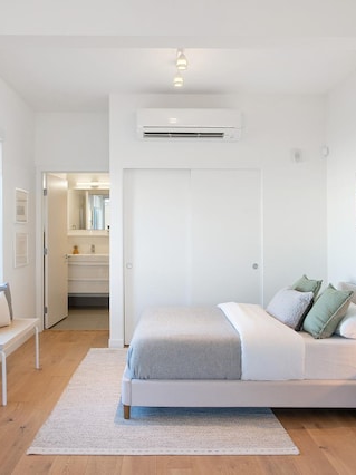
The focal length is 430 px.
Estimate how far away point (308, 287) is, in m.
3.655
